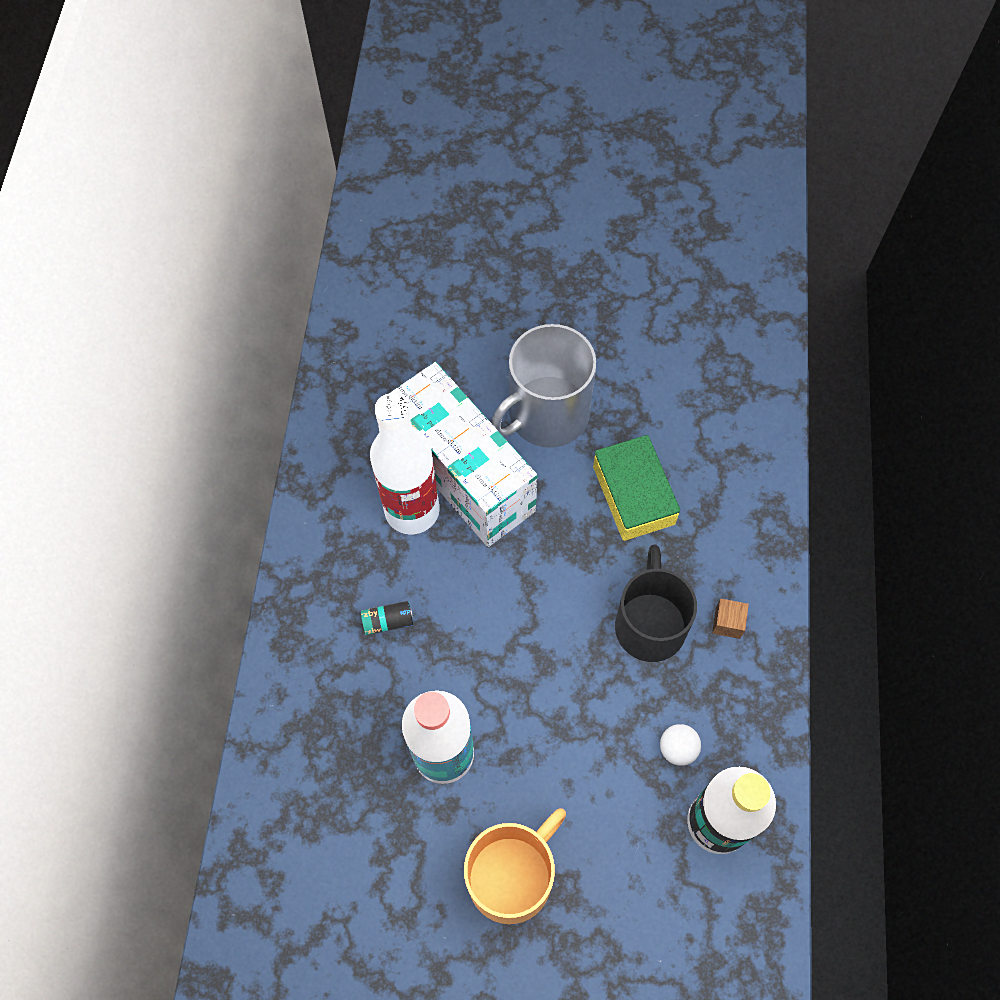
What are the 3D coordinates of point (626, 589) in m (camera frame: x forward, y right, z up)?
(1.138, 0.124, -0.088)

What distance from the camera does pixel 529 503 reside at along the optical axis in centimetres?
121.7

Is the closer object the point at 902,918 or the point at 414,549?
the point at 414,549

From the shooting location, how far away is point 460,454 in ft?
3.851

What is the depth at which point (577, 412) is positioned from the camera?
48.34 inches

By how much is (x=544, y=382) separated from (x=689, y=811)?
0.495m

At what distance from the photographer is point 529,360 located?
49.96 inches

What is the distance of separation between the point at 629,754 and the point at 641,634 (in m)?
0.126

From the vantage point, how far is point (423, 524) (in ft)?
4.031

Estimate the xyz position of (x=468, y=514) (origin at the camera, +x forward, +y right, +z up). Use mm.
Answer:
(1216, -33, -15)

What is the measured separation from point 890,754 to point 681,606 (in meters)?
0.824

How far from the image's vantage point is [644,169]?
143.7 cm

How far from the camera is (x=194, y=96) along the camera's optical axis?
134.6 centimetres

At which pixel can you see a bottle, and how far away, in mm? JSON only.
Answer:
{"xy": [731, 810], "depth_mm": 982}

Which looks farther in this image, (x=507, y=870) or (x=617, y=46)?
(x=617, y=46)

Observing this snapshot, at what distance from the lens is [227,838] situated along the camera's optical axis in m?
1.119

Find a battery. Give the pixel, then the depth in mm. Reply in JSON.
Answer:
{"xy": [386, 617], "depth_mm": 1181}

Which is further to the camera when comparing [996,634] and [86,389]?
[996,634]

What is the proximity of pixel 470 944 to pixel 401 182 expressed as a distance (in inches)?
34.95
